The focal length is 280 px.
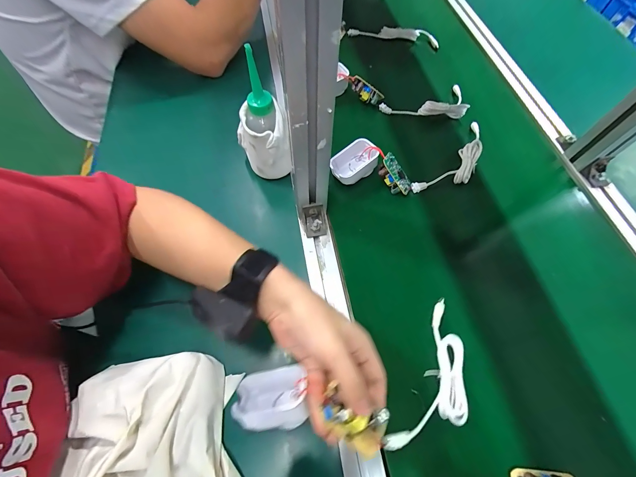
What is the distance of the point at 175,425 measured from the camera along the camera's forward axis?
0.267m

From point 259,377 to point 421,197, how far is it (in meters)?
0.331

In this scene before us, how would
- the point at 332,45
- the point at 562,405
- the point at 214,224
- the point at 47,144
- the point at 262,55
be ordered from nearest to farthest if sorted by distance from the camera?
the point at 332,45 → the point at 214,224 → the point at 562,405 → the point at 262,55 → the point at 47,144

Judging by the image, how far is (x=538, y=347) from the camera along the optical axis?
41.6cm

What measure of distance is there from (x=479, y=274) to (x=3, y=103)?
106.0 cm

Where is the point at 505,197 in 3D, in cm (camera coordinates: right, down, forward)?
(35.7, -7.9, 53.6)

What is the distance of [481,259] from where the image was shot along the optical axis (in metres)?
0.442

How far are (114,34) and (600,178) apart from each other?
82.0 cm

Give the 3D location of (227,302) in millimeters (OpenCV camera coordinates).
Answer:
(-84, 59, 259)

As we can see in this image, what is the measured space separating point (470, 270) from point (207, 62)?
59.2 cm

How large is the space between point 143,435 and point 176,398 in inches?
1.41

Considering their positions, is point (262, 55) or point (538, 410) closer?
point (538, 410)

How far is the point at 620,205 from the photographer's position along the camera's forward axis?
0.421 meters

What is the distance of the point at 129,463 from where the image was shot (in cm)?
24.5

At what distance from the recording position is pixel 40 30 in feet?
1.576

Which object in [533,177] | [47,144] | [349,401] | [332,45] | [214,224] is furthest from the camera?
[47,144]

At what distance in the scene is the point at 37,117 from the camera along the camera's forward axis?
2.143 ft

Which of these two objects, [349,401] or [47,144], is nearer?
[349,401]

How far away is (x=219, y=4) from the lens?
1.601 ft

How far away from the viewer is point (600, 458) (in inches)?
13.22

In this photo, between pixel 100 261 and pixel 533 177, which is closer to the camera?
pixel 100 261

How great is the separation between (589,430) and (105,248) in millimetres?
596

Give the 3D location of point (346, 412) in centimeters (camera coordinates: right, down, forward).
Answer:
(2.4, 14.9, 24.0)
